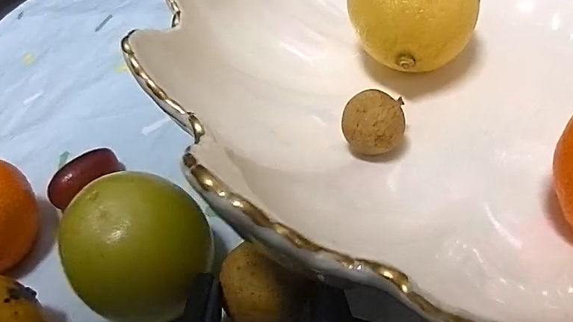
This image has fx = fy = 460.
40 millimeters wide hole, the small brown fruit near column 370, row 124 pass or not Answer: Yes.
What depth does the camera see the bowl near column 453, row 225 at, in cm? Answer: 13.0 centimeters.
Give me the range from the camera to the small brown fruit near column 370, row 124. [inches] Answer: 5.7 inches.
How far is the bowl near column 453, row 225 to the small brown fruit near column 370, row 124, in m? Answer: 0.042 meters.
